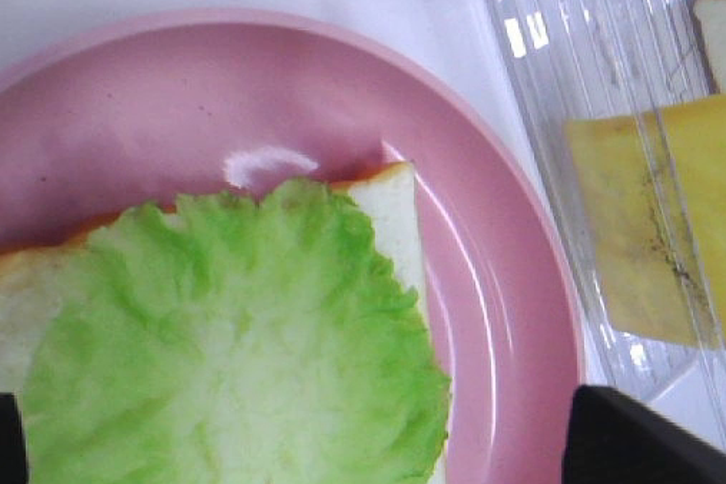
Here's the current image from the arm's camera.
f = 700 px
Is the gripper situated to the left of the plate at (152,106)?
no
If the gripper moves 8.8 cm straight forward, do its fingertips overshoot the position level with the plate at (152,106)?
yes
